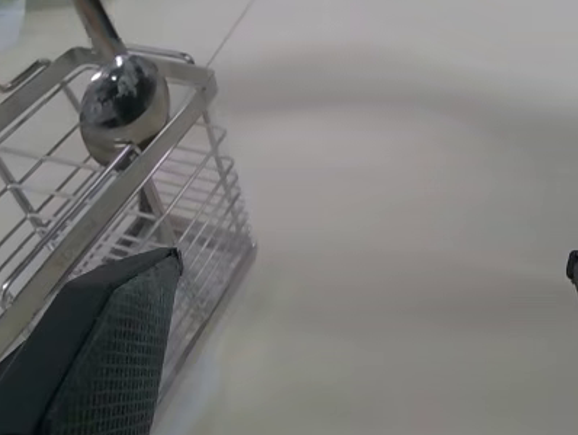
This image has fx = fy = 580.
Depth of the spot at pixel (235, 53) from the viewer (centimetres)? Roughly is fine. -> Depth: 52 centimetres.
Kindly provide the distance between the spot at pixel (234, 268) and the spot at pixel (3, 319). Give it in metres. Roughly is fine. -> About 0.16 metres, straight-line.
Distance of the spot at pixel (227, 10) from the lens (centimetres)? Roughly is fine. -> Estimated at 59 centimetres.
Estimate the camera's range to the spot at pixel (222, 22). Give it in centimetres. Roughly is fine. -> About 57 centimetres.
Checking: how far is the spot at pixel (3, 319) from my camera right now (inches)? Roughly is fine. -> About 8 inches from the camera.
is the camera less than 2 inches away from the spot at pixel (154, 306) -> No.
